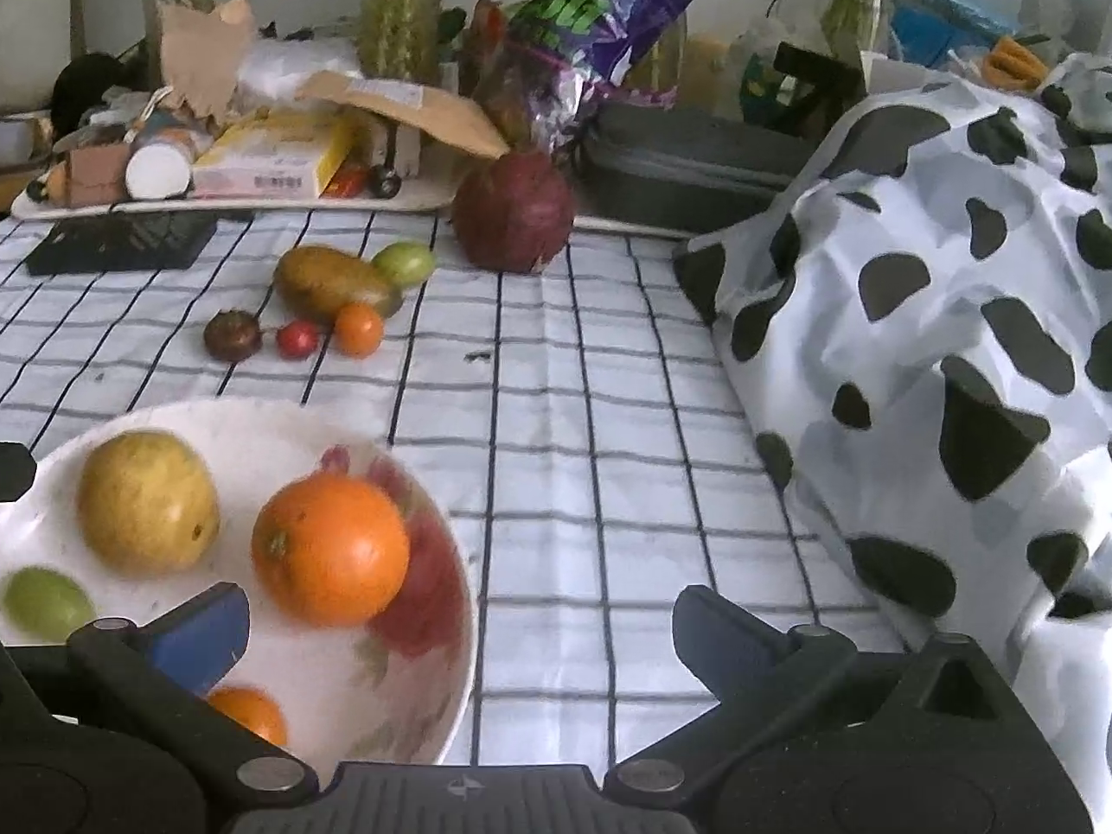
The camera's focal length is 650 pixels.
Prompt: Depth-wise, the cluttered tray at <229, 178> or the brown mango at <333, 282>: which comes first?
Response: The brown mango

Prompt: What's the as-the-crow-flies distance from the yellow round fruit at <147, 502> to the small orange tomato at <356, 329>? (Unit: mm)
Response: 156 millimeters

Prompt: Can I get the width of the small orange tomato at <356, 329>? (Unit: mm)
Response: 28 millimeters

Prompt: which one is more distant the white floral plate at <316, 437> or the red cherry tomato at <296, 340>
Response: The red cherry tomato

Prompt: Order the small orange tomato at <356, 329> and the green fruit at <43, 603> by distance to the camera: which is closest?
Response: The green fruit

